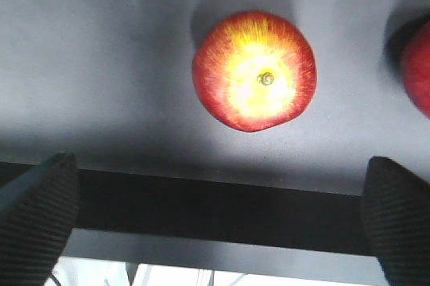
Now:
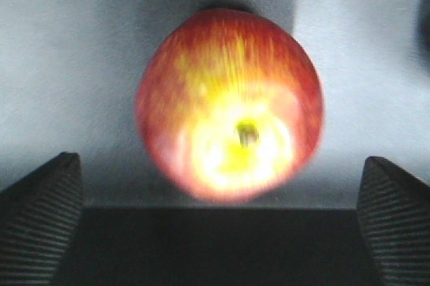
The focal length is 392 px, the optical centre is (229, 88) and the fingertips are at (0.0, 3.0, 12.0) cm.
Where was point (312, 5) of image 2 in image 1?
[311, 23]
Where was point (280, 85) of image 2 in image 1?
[289, 47]
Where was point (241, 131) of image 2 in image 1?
[263, 74]
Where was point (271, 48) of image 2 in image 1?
[283, 27]
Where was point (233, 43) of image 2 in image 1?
[261, 20]
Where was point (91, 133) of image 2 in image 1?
[145, 109]
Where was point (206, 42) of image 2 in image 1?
[244, 19]
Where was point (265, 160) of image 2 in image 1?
[277, 98]
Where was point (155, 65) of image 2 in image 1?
[209, 37]
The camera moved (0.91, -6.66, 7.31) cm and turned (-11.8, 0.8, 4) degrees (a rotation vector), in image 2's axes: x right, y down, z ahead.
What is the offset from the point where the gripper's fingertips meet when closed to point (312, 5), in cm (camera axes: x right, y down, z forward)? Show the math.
Same point in image 1: (311, 23)
Lens distortion: small
With the camera's turn undone = (311, 23) rotated by (11.8, -0.8, -4) degrees = (302, -70)
Parallax in y = -70 - 5 = -75 px
Pixels from centre = -70 - 88 = -158 px
Depth = (focal length * move down - pixels from centre * move ahead) / parallax = (392 * (-6.66) - (-158) * 7.31) / (-75) = (-2610.72 - (-1154.98)) / (-75) = -1455.74 / (-75) = 19.4 cm
Right of the camera = (x - centre x) * depth / focal length = (312 - 229) * 19.4 / 392 = 4.1 cm
Down from the camera = (y - centre y) * depth / focal length = (5 - 88) * 19.4 / 392 = -4.1 cm
From the fingertips = (right, down, depth) - fingertips = (4.1, -4.1, 19.4) - (0.0, 3.0, 12.0) = (4.1, -7.1, 7.4) cm
Would the fingertips close on that exact spot? no
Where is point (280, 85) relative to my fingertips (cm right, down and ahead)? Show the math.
Same point in image 1: (289, 47)
Lens distortion: small
With the camera's turn undone = (289, 47) rotated by (11.8, -0.8, -4) degrees = (280, -42)
Parallax in y = -42 - 85 = -127 px
Pixels from centre = -42 - 88 = -130 px
Depth = (focal length * move down - pixels from centre * move ahead) / parallax = (392 * (-6.66) - (-130) * 7.31) / (-127) = (-2610.72 - (-950.3)) / (-127) = -1660.42 / (-127) = 13.1 cm
Right of the camera = (x - centre x) * depth / focal length = (280 - 229) * 13.1 / 392 = 1.7 cm
Down from the camera = (y - centre y) * depth / focal length = (85 - 88) * 13.1 / 392 = -0.1 cm
From the fingertips = (right, down, depth) - fingertips = (1.7, -0.1, 13.1) - (0.0, 3.0, 12.0) = (1.7, -3.1, 1.1) cm
Would the fingertips close on that exact spot? no
